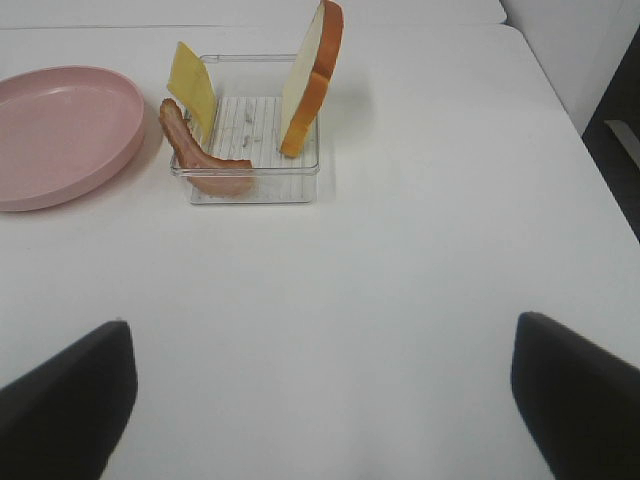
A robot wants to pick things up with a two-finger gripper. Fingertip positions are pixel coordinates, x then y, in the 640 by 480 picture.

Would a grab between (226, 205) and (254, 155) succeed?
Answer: Yes

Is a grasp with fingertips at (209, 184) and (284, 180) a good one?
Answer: No

